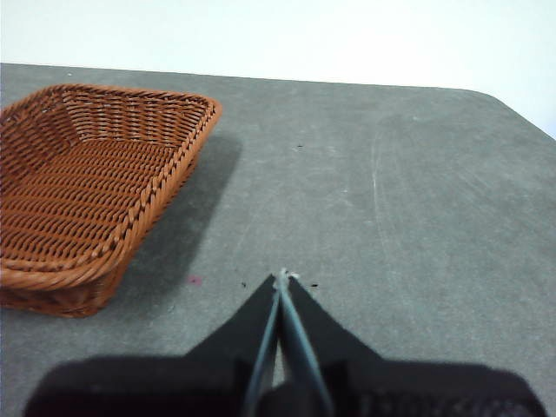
Prompt: For this image, is the point at 142,201 less than 7 inches away from the camera? Reply YES or NO.
Response: NO.

Prompt: How far do you reckon the point at 146,329 is from the point at 142,201? Roughly is fine.
Response: ~3 inches.

Prompt: I need to know which of the point at 307,252 and the point at 522,27 is farther from the camera.
Response: The point at 522,27.

